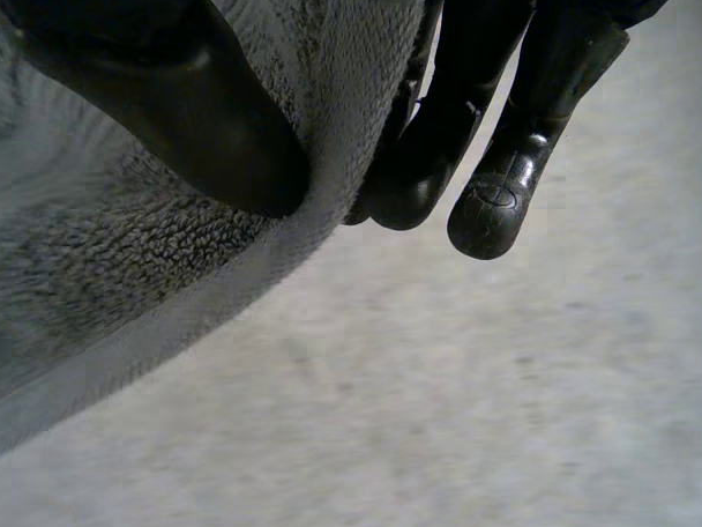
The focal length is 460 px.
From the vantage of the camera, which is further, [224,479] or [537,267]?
[537,267]

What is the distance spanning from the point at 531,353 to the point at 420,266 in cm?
19.7

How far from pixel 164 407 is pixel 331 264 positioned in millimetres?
263

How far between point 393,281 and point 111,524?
42.1 cm

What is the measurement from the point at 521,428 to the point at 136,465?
0.471 metres

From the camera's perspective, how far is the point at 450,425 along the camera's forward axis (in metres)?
0.581

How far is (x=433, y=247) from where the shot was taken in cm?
64.7

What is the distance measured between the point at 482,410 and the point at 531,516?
0.139 m

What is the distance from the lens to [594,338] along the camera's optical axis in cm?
67.3

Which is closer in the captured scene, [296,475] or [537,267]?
[296,475]

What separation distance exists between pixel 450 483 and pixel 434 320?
0.202 metres

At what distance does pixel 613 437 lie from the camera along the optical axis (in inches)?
24.97

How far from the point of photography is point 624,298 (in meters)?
0.707

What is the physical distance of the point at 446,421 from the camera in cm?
58.1

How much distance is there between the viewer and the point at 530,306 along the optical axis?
0.660 meters

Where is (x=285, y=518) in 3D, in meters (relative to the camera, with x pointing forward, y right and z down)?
(0.504, -0.073, 0.284)

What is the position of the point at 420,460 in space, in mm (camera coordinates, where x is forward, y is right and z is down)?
(560, 86, 242)

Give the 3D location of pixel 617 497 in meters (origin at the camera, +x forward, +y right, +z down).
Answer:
(0.610, 0.354, 0.311)

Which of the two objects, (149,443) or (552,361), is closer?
(149,443)

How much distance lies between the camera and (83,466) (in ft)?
1.540

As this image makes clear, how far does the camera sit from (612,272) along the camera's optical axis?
0.716 m
